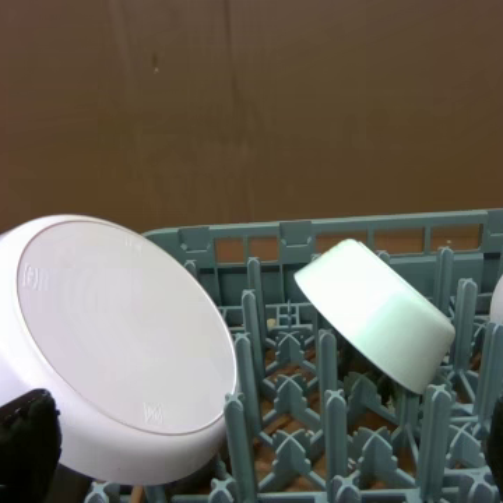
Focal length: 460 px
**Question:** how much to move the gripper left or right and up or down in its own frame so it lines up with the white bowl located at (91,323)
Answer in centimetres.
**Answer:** left 9.9; down 6.7

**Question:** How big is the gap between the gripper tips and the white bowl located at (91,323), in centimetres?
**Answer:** 18.0

